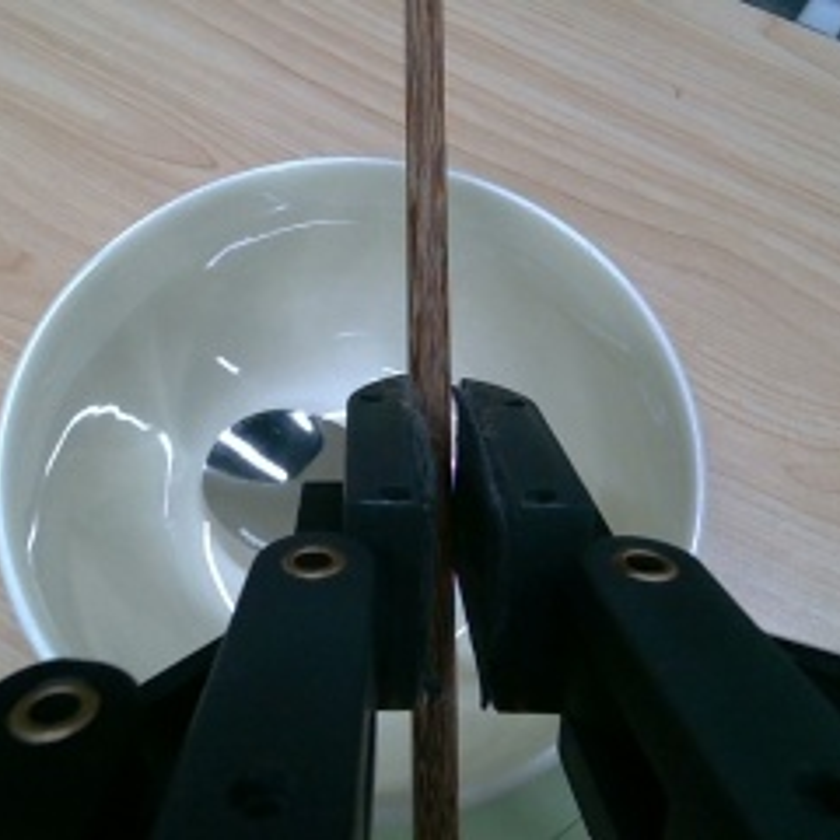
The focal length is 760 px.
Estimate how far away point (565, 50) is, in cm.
27.5
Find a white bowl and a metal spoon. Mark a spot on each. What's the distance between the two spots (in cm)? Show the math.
White bowl: at (141, 400), depth: about 16.5 cm
Metal spoon: at (267, 442), depth: about 18.2 cm
Offset in the image plane: about 2.7 cm
Depth offset = 18.2 - 16.5 = 1.7 cm
Total distance = sqrt(offset in the image plane^2 + depth offset^2) = sqrt(2.7^2 + 1.7^2) = 3.2 cm
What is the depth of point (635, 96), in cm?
26.5
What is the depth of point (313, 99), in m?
0.260
